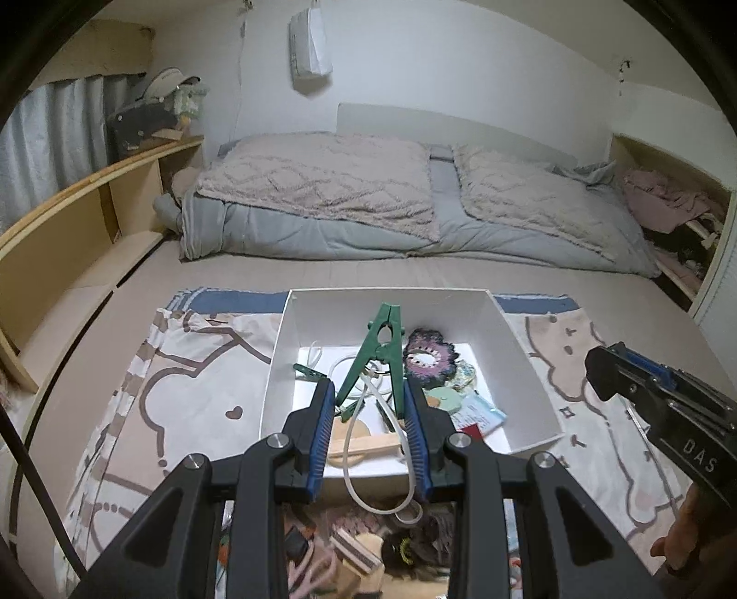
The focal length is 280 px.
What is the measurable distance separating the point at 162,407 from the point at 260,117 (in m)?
1.053

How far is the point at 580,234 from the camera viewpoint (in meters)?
0.762

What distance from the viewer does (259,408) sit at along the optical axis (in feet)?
1.218

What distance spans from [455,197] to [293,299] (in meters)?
0.696

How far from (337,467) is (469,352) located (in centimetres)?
29.9

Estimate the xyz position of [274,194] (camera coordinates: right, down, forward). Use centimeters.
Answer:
(-24.2, -32.1, 67.4)

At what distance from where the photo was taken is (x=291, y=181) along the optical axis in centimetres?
68.8

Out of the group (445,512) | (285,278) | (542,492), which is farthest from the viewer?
(285,278)

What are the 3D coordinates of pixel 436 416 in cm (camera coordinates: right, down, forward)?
(2.5, 3.5, 9.2)

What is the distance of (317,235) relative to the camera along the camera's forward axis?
0.712 metres

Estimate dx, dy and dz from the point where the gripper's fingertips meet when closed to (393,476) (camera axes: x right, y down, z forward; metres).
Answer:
(0.024, 0.100, 0.078)

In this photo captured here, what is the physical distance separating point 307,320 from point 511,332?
0.302 m

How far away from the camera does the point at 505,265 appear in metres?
0.775

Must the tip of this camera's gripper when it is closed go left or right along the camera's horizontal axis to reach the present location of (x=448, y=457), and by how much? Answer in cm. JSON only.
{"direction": "right", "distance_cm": 2.4}

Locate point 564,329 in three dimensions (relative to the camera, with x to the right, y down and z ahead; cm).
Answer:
(44.4, 3.2, 51.9)

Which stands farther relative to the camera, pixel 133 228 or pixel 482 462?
pixel 133 228

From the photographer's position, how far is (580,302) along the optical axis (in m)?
0.636

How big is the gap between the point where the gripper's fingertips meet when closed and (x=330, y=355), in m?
0.333

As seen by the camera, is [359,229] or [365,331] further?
[359,229]

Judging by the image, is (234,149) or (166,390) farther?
(234,149)

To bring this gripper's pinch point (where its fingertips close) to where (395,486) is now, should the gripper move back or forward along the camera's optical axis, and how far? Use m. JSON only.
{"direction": "forward", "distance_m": 0.102}

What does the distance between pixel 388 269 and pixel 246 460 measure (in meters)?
0.675

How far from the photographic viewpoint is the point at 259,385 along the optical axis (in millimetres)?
402

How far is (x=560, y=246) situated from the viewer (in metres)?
0.771

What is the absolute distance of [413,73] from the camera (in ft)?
2.539

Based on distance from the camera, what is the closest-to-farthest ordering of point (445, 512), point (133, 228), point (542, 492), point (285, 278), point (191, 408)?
point (542, 492), point (445, 512), point (191, 408), point (285, 278), point (133, 228)

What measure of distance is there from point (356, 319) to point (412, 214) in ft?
1.441
